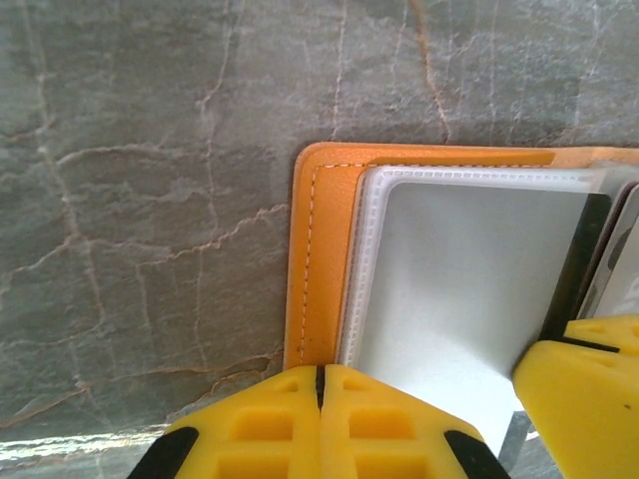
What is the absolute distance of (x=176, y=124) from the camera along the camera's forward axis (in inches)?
2.46

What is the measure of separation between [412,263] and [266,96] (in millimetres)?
46

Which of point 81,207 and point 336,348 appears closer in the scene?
point 81,207

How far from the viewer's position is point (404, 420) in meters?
0.069

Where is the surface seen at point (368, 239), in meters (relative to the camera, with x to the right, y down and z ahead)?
(0.011, 0.000, 0.080)

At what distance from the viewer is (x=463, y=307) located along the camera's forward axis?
94mm

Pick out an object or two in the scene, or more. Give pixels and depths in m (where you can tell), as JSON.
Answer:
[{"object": "orange cover", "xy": [324, 259], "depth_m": 0.081}, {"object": "clear plastic sleeve", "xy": [459, 289]}]

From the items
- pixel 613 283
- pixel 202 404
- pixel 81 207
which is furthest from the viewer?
pixel 613 283

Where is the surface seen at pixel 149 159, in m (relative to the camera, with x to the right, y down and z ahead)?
(-0.027, -0.013, 0.063)

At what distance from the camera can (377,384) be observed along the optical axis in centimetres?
8.0

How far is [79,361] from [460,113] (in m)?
0.090

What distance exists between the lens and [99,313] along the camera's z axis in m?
0.070

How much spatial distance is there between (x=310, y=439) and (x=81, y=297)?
0.046 metres

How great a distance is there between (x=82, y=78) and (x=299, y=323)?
0.059 meters

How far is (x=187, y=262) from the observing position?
0.073 meters

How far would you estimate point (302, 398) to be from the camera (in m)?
0.074

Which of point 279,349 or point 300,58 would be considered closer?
point 300,58

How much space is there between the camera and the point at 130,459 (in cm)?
8.7
